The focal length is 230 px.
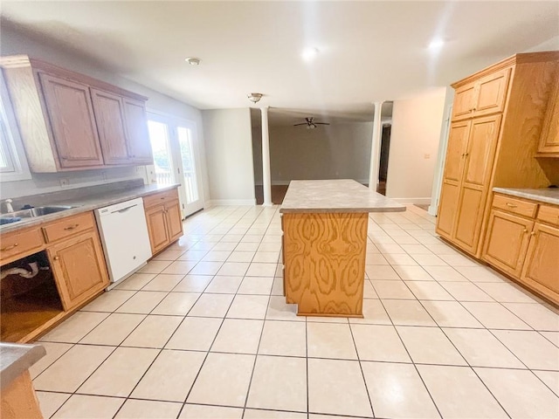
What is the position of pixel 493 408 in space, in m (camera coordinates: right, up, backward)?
(1.07, -1.00, -1.17)

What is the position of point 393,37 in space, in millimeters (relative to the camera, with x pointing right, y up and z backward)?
(1057, 1600, -2162)

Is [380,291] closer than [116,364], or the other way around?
[116,364]

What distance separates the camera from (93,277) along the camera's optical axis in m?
2.03

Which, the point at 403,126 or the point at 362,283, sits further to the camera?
the point at 403,126

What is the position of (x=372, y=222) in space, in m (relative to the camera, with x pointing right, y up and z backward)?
(1.69, -0.23, -4.24)

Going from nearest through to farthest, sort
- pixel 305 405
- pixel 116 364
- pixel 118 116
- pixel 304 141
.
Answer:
pixel 305 405
pixel 116 364
pixel 118 116
pixel 304 141

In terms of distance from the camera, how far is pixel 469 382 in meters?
1.29

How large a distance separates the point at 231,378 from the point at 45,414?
3.01 feet

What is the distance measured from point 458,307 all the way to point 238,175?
477 centimetres

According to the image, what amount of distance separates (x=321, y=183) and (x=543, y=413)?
233cm

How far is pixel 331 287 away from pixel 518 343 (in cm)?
124

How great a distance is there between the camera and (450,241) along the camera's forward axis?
3.02m

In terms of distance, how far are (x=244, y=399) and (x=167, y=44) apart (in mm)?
2887

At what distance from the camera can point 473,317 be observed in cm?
179

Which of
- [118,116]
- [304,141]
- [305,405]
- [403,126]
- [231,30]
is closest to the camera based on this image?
[305,405]

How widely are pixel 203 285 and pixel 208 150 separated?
4011mm

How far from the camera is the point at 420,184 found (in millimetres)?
5402

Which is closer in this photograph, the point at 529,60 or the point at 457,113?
the point at 529,60

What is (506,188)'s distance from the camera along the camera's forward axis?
2254 millimetres

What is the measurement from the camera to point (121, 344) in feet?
5.29

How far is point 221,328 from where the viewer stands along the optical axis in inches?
68.2

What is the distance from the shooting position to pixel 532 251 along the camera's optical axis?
1976 mm
